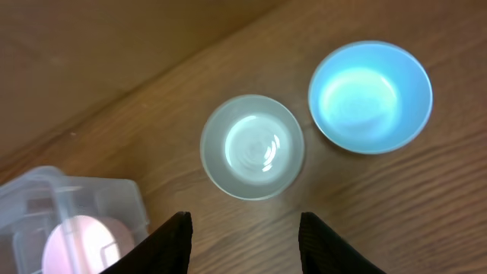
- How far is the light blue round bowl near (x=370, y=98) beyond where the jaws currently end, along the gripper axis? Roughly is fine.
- 0.22 m more.
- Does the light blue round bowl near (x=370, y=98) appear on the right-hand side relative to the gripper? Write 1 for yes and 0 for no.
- 1
